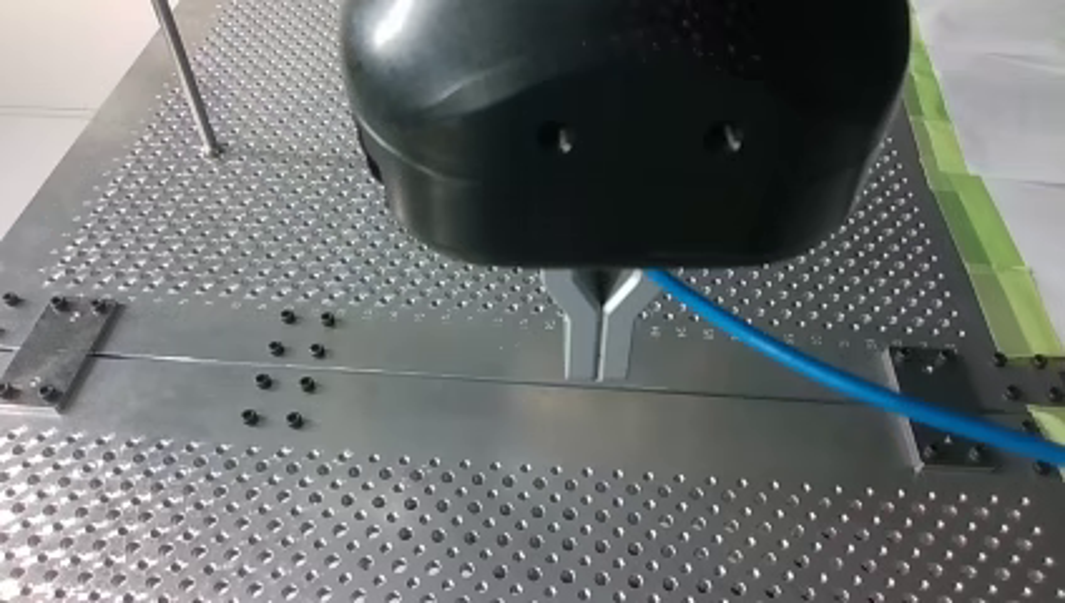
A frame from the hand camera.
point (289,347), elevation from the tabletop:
0 mm
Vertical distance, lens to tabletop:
440 mm
